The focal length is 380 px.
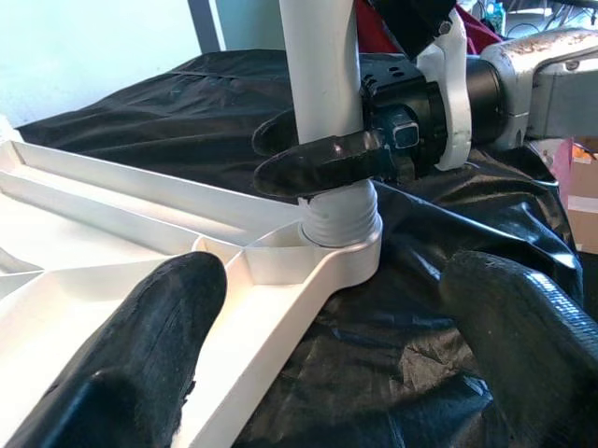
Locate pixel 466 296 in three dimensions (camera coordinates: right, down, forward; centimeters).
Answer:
(4.0, 1.7, 9.1)

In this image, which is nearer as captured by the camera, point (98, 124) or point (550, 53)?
point (550, 53)

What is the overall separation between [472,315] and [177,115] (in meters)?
0.52

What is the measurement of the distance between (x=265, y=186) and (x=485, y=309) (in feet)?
0.41

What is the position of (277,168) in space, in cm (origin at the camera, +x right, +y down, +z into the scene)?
(-1.2, -2.6, 18.0)

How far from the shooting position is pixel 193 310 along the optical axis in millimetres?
80

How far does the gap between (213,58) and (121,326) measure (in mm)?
799

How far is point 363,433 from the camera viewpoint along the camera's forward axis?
0.17 meters

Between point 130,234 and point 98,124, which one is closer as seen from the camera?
point 130,234

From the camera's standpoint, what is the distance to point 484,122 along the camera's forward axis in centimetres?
19.0

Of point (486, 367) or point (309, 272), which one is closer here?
point (486, 367)

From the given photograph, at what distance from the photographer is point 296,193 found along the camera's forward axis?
0.19 m

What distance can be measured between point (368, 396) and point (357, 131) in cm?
13.0

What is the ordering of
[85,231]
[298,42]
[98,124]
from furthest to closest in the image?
[98,124] > [85,231] > [298,42]

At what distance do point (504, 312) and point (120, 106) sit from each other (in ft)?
2.07

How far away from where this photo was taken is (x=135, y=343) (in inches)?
2.43

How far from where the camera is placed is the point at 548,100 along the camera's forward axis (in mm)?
185

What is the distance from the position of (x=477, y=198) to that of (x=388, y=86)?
0.15m

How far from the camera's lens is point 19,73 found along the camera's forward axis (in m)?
0.57

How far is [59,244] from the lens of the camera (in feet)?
0.95

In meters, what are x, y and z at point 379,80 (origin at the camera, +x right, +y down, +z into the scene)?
(0.038, -0.070, 0.184)

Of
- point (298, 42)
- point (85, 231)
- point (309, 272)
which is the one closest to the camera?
point (298, 42)

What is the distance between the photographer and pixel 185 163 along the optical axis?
39.5 centimetres
